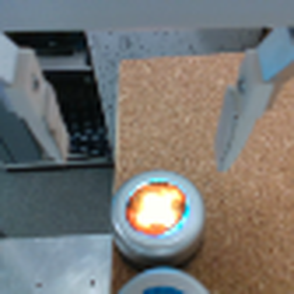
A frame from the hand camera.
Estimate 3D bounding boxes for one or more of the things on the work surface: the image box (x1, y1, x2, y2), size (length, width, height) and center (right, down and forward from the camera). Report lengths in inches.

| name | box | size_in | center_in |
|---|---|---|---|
| round silver container | [112, 172, 203, 266] | [2.5, 2.4, 1.6] | [0.3, 2.2, 10.5] |

